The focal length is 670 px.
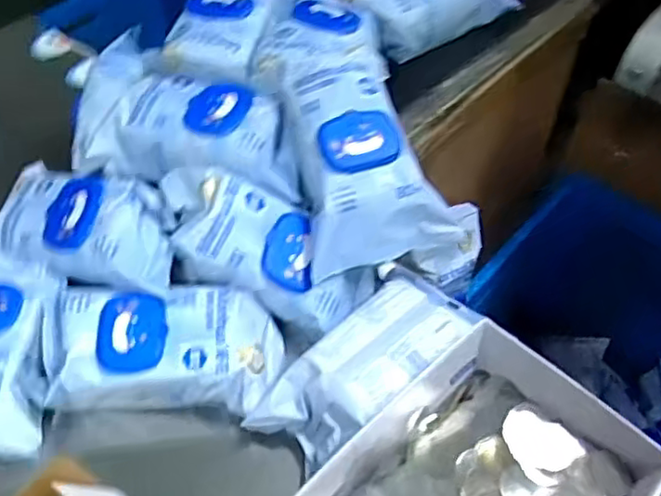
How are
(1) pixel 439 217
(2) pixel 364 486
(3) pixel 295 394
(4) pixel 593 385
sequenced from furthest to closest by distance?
(4) pixel 593 385 > (1) pixel 439 217 > (3) pixel 295 394 > (2) pixel 364 486

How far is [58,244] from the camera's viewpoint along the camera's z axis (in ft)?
2.281

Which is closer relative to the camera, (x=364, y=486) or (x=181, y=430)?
(x=364, y=486)

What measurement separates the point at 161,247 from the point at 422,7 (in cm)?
48.0

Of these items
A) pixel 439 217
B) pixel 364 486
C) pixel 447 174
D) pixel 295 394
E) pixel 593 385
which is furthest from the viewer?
pixel 593 385

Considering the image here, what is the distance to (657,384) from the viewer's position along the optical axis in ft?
5.326

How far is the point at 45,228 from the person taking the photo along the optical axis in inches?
27.98

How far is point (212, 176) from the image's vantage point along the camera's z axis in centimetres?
70.7

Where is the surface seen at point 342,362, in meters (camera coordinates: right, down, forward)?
(0.011, 0.110, 0.645)

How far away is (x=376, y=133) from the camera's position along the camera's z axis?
0.705m

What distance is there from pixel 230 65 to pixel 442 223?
0.308 meters

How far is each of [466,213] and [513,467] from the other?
1.585 ft

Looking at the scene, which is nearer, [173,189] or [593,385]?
[173,189]

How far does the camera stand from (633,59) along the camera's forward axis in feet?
2.917

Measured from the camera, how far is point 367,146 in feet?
2.282

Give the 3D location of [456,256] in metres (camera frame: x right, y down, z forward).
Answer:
(0.188, 0.013, 1.003)

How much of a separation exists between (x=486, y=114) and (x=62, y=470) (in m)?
0.961

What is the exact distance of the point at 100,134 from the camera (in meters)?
0.769

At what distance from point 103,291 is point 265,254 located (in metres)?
0.169

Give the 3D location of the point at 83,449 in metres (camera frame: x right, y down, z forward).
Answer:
(-0.252, 0.205, 0.685)

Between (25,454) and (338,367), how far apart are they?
11.74 inches

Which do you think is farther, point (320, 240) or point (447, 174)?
point (447, 174)

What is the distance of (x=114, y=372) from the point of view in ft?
2.076
